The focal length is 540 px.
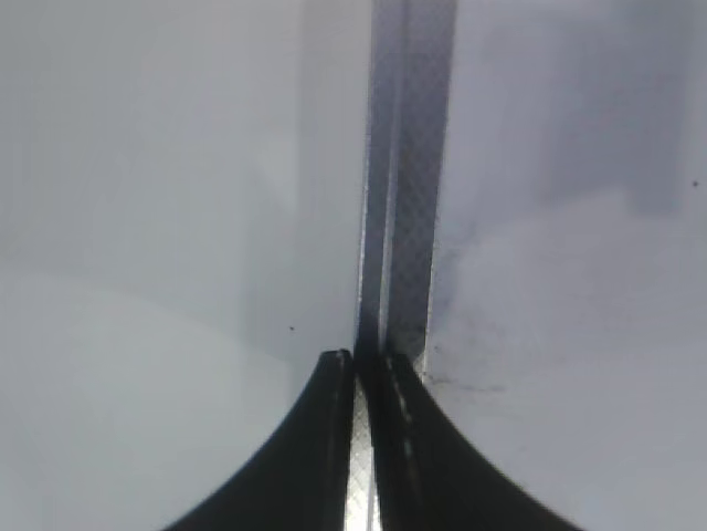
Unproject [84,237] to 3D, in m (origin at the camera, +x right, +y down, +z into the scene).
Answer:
(-0.064, -0.002, 0.130)

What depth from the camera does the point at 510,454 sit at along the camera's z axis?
13.6cm

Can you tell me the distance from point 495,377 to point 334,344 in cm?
4.0

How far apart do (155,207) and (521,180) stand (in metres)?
0.09

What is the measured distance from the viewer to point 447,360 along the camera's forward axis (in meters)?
0.13

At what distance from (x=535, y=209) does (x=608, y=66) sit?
34mm

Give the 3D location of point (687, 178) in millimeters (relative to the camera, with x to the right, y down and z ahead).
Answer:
(75, -16, 124)

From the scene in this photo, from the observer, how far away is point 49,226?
129mm

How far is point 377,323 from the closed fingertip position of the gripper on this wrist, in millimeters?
16

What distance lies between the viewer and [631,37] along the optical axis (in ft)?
0.39

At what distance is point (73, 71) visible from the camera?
0.402 feet

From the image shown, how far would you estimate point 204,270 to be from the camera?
0.13m

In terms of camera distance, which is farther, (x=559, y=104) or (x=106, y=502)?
(x=106, y=502)

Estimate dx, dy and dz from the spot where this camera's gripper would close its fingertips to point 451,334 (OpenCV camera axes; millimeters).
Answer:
(21, -11, 10)

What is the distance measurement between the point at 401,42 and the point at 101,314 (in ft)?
0.31

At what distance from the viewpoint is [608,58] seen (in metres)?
0.12

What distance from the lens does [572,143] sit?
0.12m

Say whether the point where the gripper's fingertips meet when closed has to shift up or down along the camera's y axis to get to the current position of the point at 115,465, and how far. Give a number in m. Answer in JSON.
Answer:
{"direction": "down", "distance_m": 0.024}

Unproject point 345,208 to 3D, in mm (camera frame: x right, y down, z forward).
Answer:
(-2, -9, 127)

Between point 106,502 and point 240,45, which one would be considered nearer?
point 240,45

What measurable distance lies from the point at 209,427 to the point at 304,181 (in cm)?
6.6

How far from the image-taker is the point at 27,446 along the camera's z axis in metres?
0.14

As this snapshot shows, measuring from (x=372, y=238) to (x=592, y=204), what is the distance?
0.05 metres

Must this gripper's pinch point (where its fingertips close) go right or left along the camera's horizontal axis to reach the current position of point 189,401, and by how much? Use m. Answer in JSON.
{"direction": "left", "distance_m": 0.043}
